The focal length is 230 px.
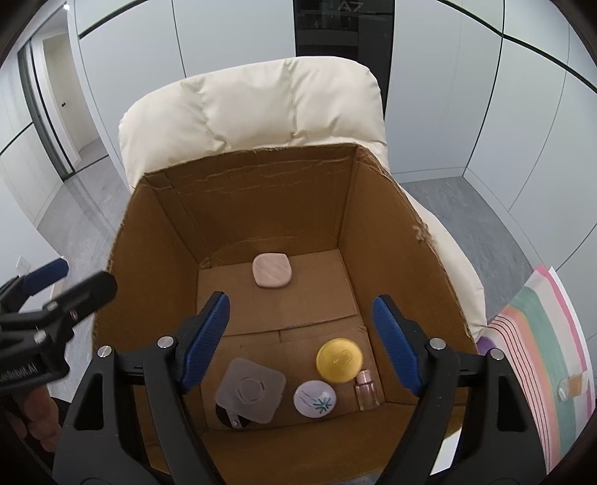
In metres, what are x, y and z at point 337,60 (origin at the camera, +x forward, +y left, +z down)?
(0.346, -0.074, -0.337)

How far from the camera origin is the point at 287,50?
0.576m

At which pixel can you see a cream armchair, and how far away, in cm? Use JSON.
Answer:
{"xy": [253, 111], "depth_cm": 36.5}

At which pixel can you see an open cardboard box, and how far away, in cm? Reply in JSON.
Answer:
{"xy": [163, 269], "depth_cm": 25.6}

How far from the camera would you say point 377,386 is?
0.262 meters

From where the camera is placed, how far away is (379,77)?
69.5 cm

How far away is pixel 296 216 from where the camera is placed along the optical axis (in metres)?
0.342

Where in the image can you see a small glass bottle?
[367, 390]

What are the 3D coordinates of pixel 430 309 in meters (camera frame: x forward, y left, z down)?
(0.162, -0.109, 0.062)

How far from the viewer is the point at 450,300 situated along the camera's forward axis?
0.136 metres

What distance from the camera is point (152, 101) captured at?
0.976 ft

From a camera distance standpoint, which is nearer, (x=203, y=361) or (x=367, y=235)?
(x=203, y=361)

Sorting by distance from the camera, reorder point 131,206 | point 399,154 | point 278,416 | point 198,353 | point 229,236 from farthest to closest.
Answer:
point 399,154, point 229,236, point 278,416, point 131,206, point 198,353

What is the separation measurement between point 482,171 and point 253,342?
1509mm

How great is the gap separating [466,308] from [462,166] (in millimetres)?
1359

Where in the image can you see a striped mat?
[540,354]

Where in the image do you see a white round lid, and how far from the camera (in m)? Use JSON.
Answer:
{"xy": [314, 398], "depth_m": 0.248}

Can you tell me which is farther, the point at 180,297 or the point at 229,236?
the point at 229,236

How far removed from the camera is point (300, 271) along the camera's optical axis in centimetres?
38.8

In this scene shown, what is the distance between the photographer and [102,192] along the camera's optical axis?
55.95 inches

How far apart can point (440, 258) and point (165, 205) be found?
1.263ft

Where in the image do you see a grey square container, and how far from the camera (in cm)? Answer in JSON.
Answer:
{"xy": [252, 390], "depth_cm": 24.1}

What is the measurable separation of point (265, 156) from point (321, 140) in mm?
201
